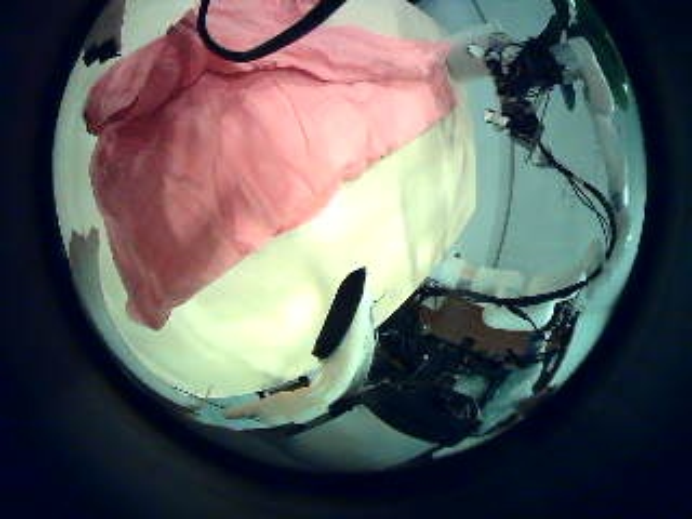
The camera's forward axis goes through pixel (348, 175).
the point at (489, 223) depth estimate: 36.3 in.
the point at (275, 256) depth value: 6.3 in.
depth of the point at (200, 174): 3.5 in.
range the point at (489, 223) to the point at (316, 85): 54.5 in.
closest between the point at (316, 85) and the point at (351, 241): The point at (316, 85).
the point at (424, 228) or the point at (293, 100) in front: The point at (293, 100).
